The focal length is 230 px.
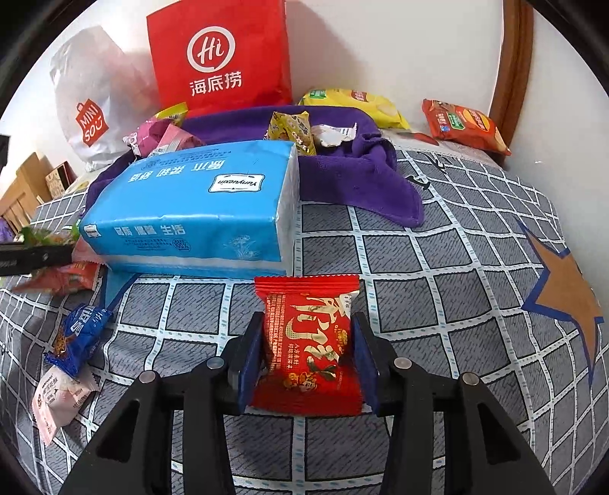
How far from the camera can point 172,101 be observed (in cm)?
28.6

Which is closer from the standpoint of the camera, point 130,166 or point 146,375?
point 146,375

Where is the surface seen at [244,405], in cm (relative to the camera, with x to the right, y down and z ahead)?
(-2.2, 5.0, 6.7)

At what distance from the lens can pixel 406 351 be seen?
110 mm

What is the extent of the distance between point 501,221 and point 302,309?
0.219 meters

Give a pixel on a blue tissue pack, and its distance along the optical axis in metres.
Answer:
(197, 213), 0.100 metres

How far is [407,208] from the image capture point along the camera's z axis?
6.80 inches

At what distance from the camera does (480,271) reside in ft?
0.447

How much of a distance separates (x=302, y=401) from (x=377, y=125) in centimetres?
38.1

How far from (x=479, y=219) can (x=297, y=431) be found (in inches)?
8.78

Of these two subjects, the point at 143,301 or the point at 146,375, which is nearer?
the point at 146,375

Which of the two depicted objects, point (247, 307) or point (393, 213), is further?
point (393, 213)

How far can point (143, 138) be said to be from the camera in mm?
196

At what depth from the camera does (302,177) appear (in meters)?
0.176

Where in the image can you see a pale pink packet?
(57,396)

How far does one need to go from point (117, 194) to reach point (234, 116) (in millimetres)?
266

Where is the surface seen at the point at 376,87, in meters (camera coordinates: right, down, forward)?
(0.131, -0.338, 0.358)

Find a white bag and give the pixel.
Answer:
(87, 106)

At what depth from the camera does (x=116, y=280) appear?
0.140m

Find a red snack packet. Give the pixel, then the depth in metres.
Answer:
(308, 350), 0.096 metres

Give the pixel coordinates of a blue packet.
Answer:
(79,335)

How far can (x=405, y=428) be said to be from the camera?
0.046 m

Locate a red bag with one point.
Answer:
(216,57)
